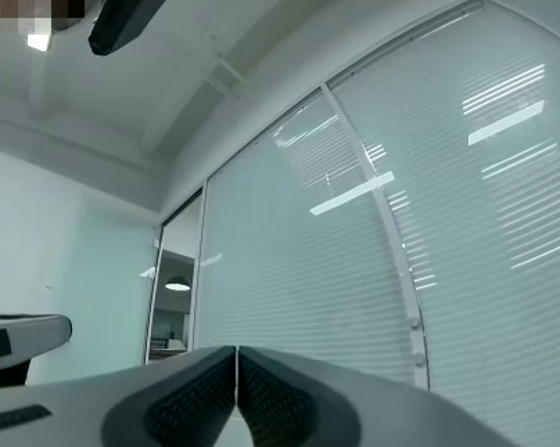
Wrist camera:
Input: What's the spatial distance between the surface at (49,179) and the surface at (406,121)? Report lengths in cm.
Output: 234.1
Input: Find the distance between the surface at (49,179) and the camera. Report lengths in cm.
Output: 108.3
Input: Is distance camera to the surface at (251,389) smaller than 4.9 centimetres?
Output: no
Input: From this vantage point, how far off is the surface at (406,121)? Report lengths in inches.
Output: 27.5
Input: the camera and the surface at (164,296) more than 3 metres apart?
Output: no
